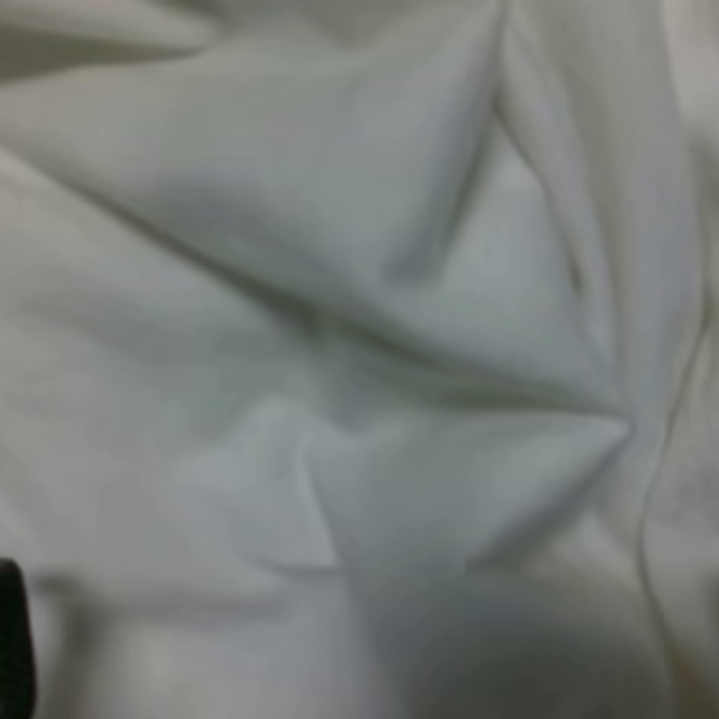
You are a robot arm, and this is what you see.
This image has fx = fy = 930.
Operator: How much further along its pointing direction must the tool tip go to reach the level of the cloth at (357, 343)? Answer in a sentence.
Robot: Looking down the gripper's axis, the fingertips are behind the cloth at (357, 343) by 0.020m.
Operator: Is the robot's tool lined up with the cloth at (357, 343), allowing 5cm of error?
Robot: yes
